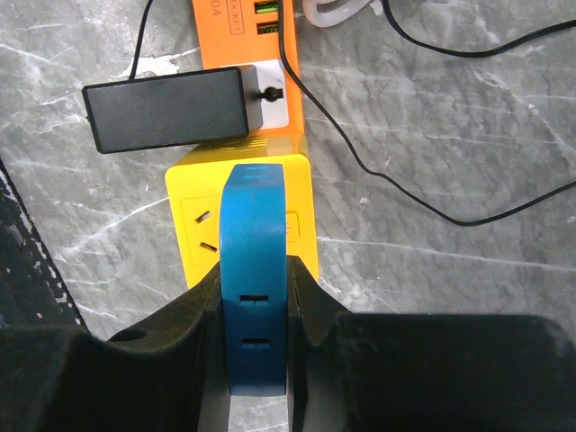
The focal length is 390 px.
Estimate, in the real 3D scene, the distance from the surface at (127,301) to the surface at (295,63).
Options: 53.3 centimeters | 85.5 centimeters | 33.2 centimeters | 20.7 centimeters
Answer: 20.7 centimeters
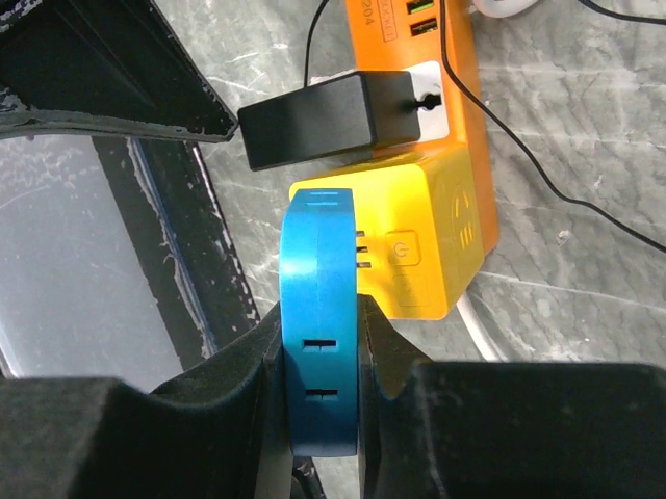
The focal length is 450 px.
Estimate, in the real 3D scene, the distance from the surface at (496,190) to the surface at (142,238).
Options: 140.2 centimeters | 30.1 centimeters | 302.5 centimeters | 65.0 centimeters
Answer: 30.1 centimeters
